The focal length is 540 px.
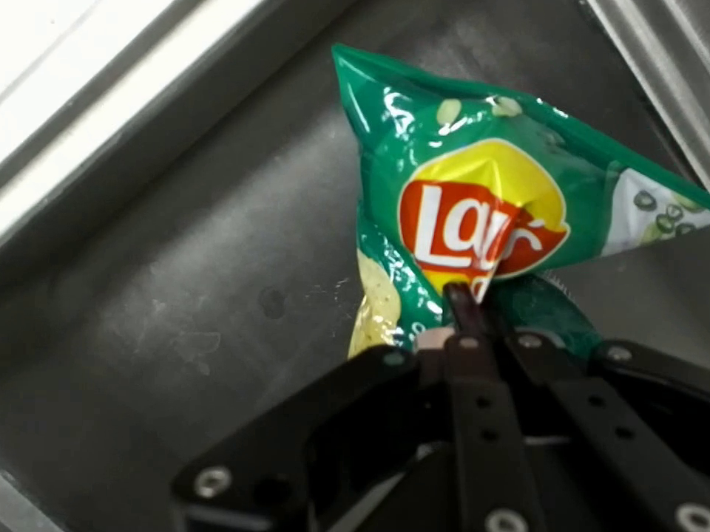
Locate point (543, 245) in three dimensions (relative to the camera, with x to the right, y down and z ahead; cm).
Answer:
(5.4, -0.6, 15.2)

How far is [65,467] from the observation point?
0.33 m

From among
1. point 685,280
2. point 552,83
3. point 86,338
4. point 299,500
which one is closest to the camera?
point 299,500

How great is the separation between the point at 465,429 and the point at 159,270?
0.33 meters

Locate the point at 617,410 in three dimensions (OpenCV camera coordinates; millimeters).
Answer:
(45, 25, 91)

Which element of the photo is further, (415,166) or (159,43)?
(159,43)

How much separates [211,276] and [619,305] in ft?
0.94

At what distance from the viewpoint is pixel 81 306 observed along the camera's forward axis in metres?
0.38

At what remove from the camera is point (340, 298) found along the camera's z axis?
0.39 meters

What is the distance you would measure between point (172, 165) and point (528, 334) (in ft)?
0.93

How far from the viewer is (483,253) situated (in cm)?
15.0

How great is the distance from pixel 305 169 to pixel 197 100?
0.11 metres

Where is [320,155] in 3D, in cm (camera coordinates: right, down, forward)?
(-2.3, -7.3, 35.7)

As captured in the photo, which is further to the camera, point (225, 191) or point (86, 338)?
point (86, 338)

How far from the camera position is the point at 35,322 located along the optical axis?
364 millimetres

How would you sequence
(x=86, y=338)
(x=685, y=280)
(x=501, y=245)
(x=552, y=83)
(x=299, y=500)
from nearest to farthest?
(x=299, y=500) < (x=501, y=245) < (x=552, y=83) < (x=685, y=280) < (x=86, y=338)

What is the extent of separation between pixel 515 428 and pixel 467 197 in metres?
0.08

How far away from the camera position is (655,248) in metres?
0.35

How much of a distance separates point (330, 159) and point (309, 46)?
72 mm

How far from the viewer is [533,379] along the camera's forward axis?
10.8 cm

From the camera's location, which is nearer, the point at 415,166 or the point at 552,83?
the point at 415,166

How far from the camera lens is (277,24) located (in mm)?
248

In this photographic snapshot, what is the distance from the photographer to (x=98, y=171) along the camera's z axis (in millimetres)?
253
